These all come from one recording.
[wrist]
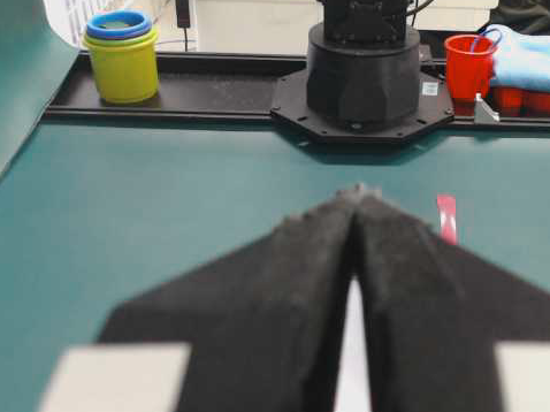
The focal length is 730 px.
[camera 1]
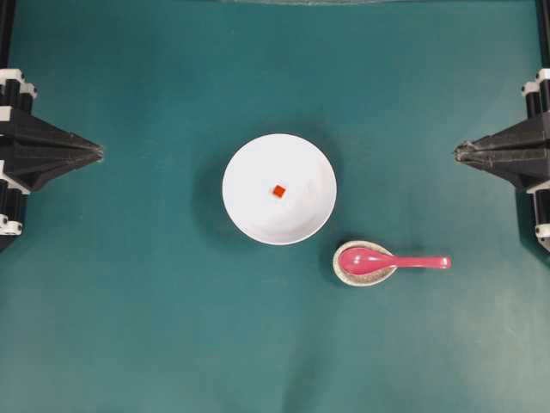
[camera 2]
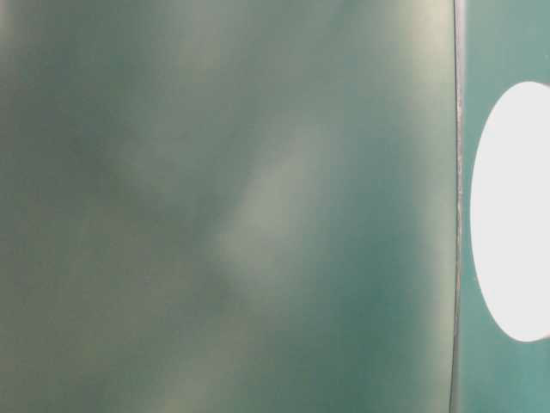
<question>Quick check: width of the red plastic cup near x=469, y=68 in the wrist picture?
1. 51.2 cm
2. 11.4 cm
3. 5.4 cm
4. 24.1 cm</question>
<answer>3.</answer>
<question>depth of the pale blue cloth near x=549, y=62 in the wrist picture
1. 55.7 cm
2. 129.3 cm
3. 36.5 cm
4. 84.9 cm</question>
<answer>4.</answer>
